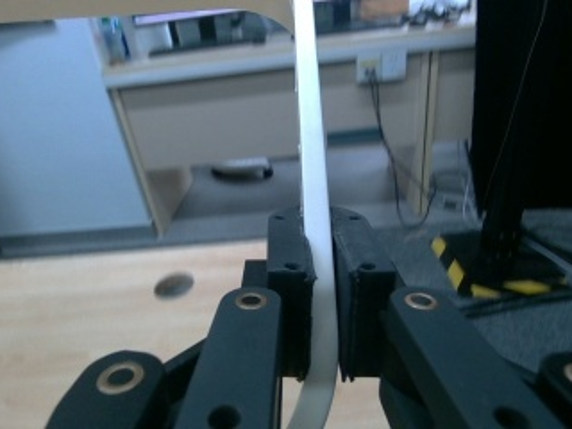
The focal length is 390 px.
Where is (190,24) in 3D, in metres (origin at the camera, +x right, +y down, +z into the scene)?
(-0.459, -0.915, 1.851)

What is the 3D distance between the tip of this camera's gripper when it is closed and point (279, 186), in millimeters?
1904

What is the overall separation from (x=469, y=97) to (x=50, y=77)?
1.497m

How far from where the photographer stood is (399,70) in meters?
1.328

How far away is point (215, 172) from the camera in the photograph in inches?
88.98

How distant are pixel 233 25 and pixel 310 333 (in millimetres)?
2049

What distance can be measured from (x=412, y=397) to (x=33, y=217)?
1.976 meters

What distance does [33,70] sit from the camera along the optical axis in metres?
1.376

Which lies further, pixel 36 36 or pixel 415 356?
pixel 36 36

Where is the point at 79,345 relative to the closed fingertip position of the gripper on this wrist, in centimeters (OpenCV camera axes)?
(-22.3, 13.1, 28.8)

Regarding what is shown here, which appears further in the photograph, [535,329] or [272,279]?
[535,329]

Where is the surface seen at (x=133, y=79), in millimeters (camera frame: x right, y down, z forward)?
(-551, -487, 1388)

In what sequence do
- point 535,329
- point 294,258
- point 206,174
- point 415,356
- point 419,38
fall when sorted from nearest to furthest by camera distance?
point 415,356 < point 294,258 < point 535,329 < point 419,38 < point 206,174

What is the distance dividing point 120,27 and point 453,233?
57.37 inches

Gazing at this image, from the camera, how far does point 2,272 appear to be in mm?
539

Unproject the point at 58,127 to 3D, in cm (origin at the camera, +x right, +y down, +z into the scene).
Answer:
(-88.1, -33.5, 148.2)

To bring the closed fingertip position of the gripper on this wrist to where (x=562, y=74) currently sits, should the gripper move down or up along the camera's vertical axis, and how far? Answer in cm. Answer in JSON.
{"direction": "up", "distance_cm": 36.8}

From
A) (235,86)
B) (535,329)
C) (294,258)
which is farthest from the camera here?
(235,86)

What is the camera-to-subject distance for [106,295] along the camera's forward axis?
46.7 centimetres

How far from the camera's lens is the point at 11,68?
1.375m

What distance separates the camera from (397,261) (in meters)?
1.391

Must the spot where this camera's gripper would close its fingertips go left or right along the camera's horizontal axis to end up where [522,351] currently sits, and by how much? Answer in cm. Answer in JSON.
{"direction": "right", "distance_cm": 64.0}

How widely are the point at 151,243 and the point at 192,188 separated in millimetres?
519

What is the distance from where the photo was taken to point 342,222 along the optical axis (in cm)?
10.7

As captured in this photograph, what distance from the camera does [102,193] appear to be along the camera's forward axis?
1623 millimetres

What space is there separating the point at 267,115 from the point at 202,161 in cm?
33.1
